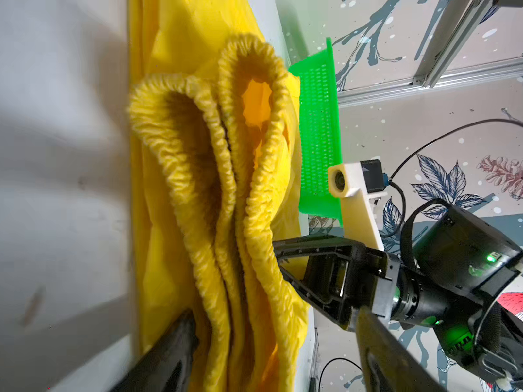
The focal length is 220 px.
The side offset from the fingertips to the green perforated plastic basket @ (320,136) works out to 9.7 cm right.
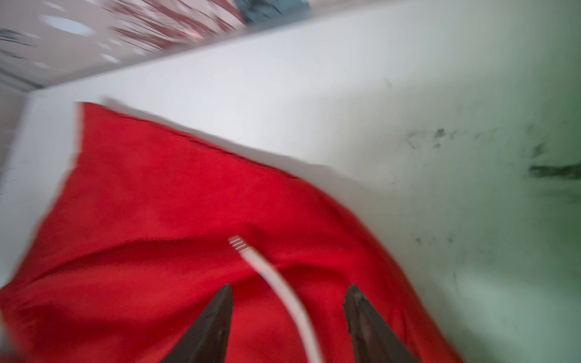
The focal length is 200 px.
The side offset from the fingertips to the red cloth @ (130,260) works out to 16.1 cm left.
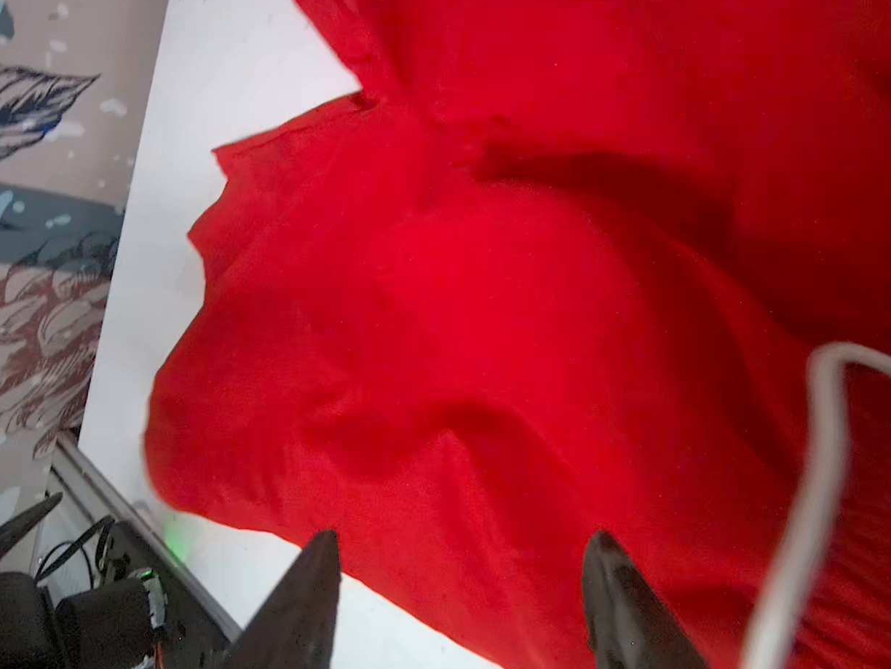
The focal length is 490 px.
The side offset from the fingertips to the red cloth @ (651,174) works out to 8.4 cm right.
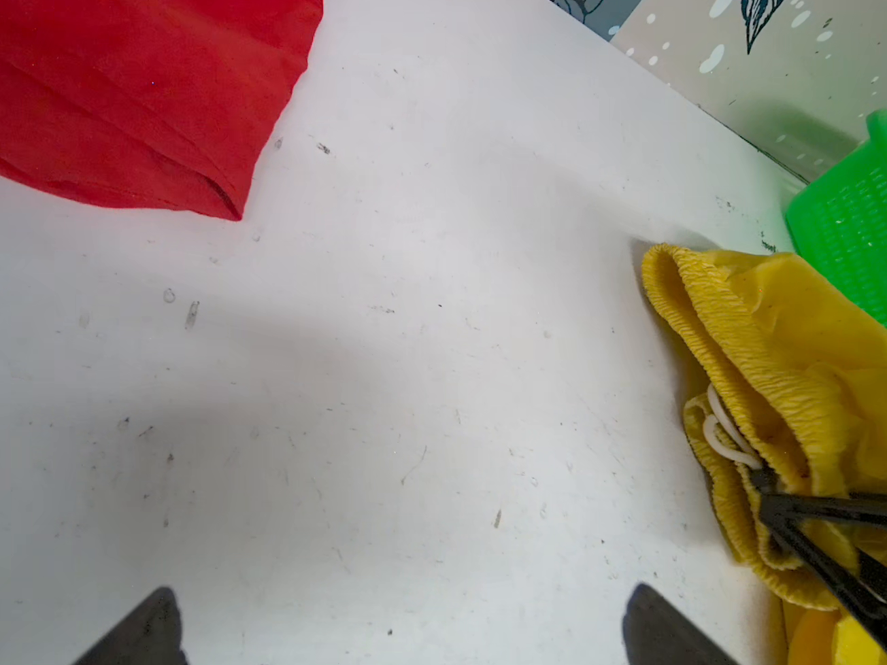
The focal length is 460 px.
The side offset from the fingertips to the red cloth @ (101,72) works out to 10.3 cm left.
